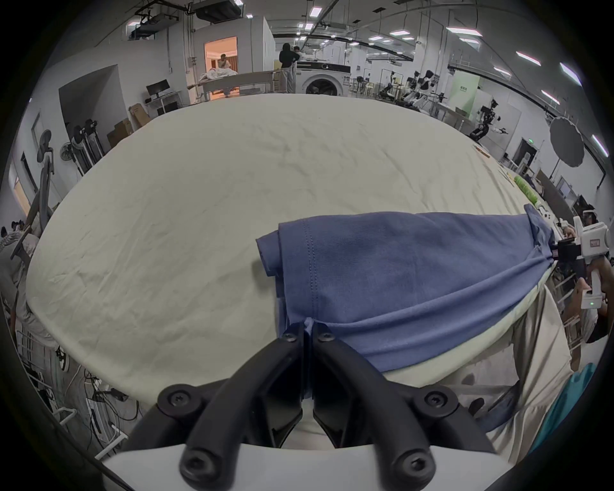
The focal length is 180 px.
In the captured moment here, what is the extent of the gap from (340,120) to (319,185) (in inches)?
12.72

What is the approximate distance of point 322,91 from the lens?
155.9cm

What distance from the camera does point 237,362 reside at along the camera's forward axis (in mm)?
98

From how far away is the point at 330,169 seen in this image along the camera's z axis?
22.6 centimetres

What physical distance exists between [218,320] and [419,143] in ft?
1.745

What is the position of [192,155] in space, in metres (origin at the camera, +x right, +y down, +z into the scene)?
(-0.202, -0.158, 0.251)

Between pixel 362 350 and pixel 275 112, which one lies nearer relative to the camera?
pixel 362 350

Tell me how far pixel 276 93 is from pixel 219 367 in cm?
110.7

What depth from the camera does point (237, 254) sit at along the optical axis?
14.3 cm

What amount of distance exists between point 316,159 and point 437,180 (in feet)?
0.701

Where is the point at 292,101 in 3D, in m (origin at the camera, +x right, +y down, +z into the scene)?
(-0.058, -0.569, 0.563)

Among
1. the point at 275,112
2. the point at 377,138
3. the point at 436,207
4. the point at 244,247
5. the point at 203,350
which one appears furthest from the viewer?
the point at 275,112

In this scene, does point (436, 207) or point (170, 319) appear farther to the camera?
point (436, 207)

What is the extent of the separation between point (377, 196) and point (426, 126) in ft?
2.337

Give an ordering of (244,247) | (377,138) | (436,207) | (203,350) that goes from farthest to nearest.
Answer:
(377,138) → (436,207) → (244,247) → (203,350)

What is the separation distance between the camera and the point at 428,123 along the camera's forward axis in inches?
24.83

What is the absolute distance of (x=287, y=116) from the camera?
1.290 ft

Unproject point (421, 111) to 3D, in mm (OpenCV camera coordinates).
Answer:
(2958, -3501, 3212)

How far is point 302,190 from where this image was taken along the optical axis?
19.5 centimetres

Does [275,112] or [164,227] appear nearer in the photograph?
[164,227]

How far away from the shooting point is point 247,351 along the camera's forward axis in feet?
0.341

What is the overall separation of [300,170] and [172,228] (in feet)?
0.548

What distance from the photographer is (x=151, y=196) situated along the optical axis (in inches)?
7.24
